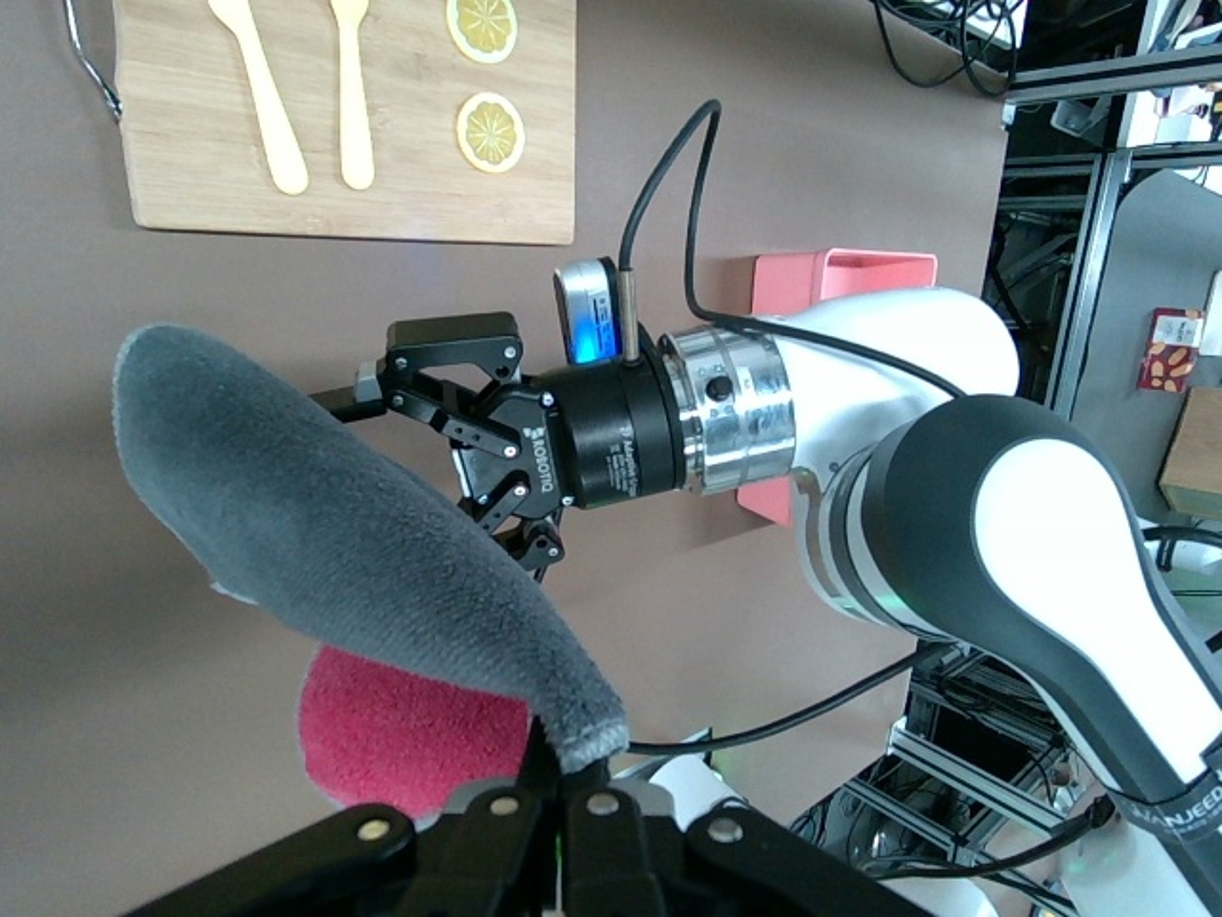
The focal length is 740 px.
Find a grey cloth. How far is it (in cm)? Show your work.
Pixel: (308, 526)
Edges: (310, 633), (421, 480)
Size in the image = √((421 - 310)² + (633 - 480)²) = 189 px
Actual size ≈ 4.2 cm
Distance = focal length × actual size / size in the image = 740 × 4.2 / 189 = 16.4 cm
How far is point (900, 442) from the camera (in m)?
0.311
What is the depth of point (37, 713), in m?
0.480
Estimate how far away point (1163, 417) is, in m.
2.143
